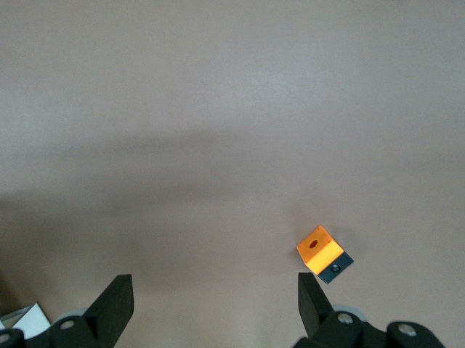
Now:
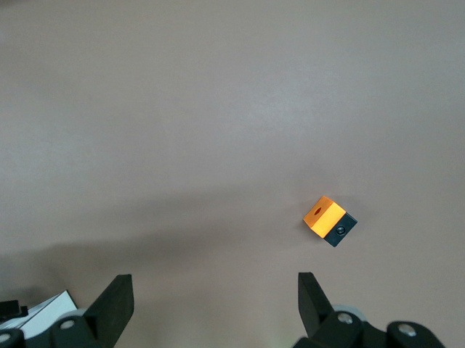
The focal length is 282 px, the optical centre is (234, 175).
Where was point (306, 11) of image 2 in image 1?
[327, 23]
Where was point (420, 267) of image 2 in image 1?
[405, 298]
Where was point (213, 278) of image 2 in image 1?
[198, 298]
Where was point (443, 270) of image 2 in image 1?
[426, 303]
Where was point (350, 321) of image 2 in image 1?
on the gripper
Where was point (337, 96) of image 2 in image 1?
[349, 123]
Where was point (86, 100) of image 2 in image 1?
[64, 100]
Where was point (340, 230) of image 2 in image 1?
[335, 268]
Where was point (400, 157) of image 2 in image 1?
[404, 193]
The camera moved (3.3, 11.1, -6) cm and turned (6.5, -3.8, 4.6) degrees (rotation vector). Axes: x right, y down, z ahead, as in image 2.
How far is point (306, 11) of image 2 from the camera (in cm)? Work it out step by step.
In image 1: (327, 23)
Lens distortion: small
Corrected for the turn = (327, 23) rotated by (-6.5, 3.8, -4.6) degrees = (332, 52)
Parallax in y = 52 - 11 = 41 px
Pixels from centre = 52 - 175 = -123 px
Depth = (focal length * move down - pixels from centre * move ahead) / parallax = (282 * 11.1 - (-123) * (-6)) / 41 = (3130.2 - 738) / 41 = 2392.2 / 41 = 58.3 cm
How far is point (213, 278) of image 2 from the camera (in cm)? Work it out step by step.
In image 1: (198, 298)
Lens distortion: small
Corrected for the turn = (198, 298) rotated by (-6.5, 3.8, -4.6) degrees = (227, 339)
Parallax in y = 339 - 278 = 61 px
Pixels from centre = 339 - 175 = 164 px
Depth = (focal length * move down - pixels from centre * move ahead) / parallax = (282 * 11.1 - 164 * (-6)) / 61 = (3130.2 - (-984)) / 61 = 4114.2 / 61 = 67.4 cm
